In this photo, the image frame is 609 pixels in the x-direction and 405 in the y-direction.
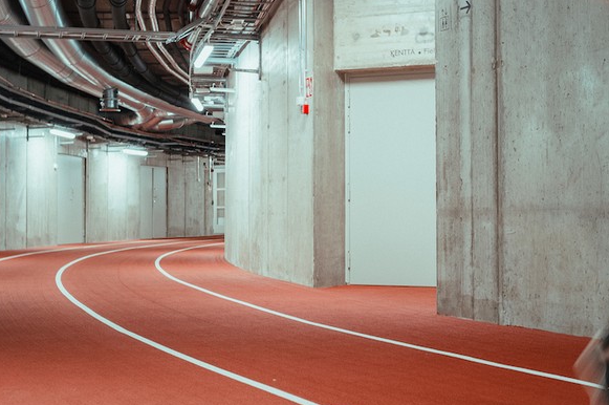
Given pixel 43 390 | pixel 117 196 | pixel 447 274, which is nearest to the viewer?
pixel 43 390

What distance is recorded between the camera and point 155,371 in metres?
6.58

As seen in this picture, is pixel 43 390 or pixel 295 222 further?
pixel 295 222

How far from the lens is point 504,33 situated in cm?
916

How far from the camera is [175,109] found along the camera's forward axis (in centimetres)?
3061

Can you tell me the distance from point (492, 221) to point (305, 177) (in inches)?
235

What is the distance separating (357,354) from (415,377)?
1.18 metres

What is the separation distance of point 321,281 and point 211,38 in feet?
23.2

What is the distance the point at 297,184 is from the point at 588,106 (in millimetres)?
7928

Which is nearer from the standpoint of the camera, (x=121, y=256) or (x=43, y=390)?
(x=43, y=390)

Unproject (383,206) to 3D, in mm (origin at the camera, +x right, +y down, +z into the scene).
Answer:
(1400, 64, 14763)

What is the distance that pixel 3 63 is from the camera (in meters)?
26.9

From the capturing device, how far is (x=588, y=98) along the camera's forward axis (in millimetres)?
8036

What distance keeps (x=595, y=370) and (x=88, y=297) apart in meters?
9.84

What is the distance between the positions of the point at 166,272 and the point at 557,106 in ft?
37.7

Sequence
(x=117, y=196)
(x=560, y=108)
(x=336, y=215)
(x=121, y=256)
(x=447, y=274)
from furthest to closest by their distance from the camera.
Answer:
(x=117, y=196) > (x=121, y=256) > (x=336, y=215) > (x=447, y=274) > (x=560, y=108)

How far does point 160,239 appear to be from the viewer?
42223mm

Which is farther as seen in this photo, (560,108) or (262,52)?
(262,52)

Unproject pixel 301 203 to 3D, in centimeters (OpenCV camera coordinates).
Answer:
(-5, 1, 1509)

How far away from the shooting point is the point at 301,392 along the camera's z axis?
5.61 m

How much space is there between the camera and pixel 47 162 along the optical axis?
110 feet

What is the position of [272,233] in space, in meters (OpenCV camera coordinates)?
(-0.65, 0.62, 16.95)

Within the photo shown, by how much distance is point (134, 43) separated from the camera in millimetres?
26272
